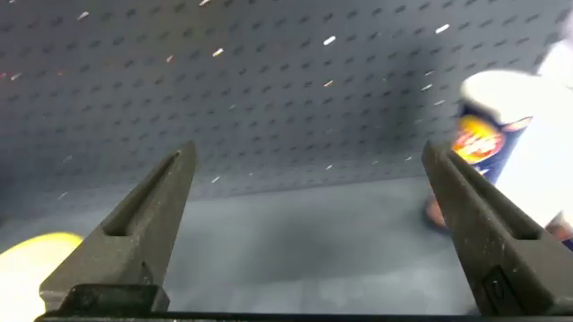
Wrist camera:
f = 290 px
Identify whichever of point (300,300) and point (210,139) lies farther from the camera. point (210,139)
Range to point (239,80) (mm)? 385 mm
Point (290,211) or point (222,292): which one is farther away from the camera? point (290,211)
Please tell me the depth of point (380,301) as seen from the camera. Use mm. 345 mm
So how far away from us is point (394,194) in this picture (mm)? 471 mm
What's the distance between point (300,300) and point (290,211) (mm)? 139 mm
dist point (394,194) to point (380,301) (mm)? 179 mm
